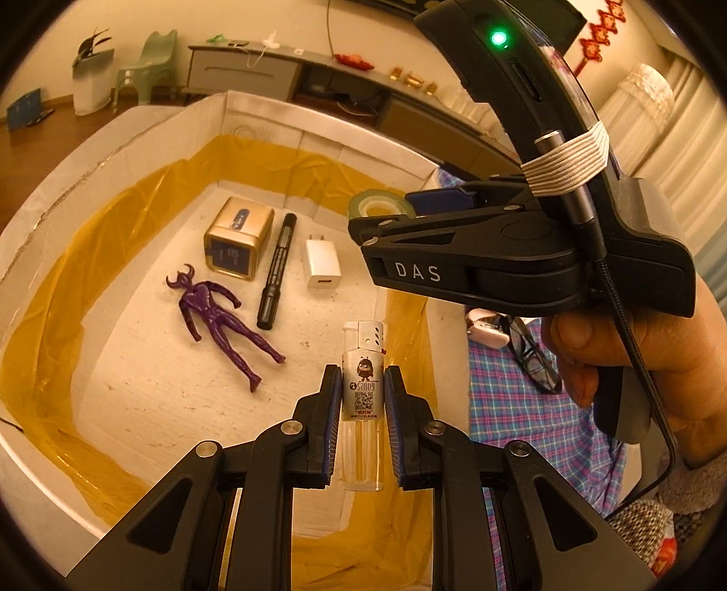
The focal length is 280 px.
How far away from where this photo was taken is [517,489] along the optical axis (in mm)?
51

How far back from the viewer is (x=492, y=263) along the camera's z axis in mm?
69

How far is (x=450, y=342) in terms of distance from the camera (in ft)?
0.435

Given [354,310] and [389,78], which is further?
[389,78]

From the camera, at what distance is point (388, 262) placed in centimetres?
10.0

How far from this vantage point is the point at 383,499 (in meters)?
0.127

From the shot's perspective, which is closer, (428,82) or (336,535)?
(336,535)

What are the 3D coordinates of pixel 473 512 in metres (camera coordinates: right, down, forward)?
(0.026, 0.047, 0.046)

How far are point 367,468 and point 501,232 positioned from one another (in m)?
0.106

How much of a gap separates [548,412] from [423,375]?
0.904 ft

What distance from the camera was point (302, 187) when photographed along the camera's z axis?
0.272 meters

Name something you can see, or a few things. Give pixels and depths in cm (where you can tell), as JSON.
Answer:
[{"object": "white foam box", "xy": [114, 150]}, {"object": "tape roll", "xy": [380, 207], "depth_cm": 18.9}, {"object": "clear lighter", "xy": [362, 400]}, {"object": "white charger", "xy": [321, 264], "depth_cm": 24.6}]

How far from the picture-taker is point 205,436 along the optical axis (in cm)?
15.4

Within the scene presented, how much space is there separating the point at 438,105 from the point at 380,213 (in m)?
1.484

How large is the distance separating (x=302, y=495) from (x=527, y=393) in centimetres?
28.0

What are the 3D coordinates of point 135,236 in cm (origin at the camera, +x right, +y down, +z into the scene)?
(-17.3, -5.0, 16.1)

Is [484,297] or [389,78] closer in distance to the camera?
[484,297]

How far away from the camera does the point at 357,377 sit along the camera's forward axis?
0.116m
